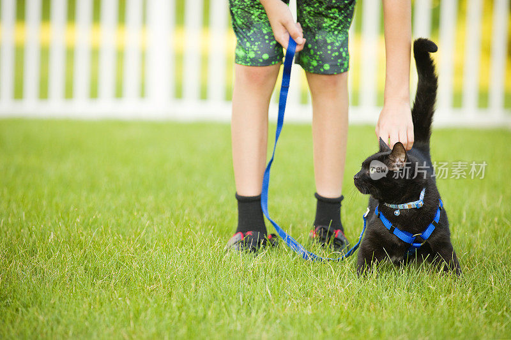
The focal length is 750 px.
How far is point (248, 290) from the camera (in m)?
1.489
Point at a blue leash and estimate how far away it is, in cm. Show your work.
Position in the image: (268, 167)
Edges: (289, 37), (306, 259)
Apparent span = √((306 − 289)² + (259 − 37)²) = 223 px
True span ≈ 50.2 cm
Distance from the camera = focal length × true span ÷ apparent span = 750 × 50.2 ÷ 223 = 168.8 cm
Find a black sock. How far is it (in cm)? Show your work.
Position in the image: (250, 214)
Edges: (245, 196), (254, 231)
Apparent span = √((254 − 245)² + (231 − 196)²) = 36 px
True span ≈ 8.5 cm
Distance from the camera = focal length × true span ÷ apparent span = 750 × 8.5 ÷ 36 = 177.1 cm
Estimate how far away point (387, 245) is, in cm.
157.4
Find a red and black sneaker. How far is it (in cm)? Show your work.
Position in the image: (250, 241)
Edges: (225, 245), (276, 239)
Apparent span = √((276 − 225)² + (245 − 239)²) = 51 px
True span ≈ 11.7 cm
Distance from the camera = focal length × true span ÷ apparent span = 750 × 11.7 ÷ 51 = 172.1 cm
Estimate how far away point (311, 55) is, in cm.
169.2
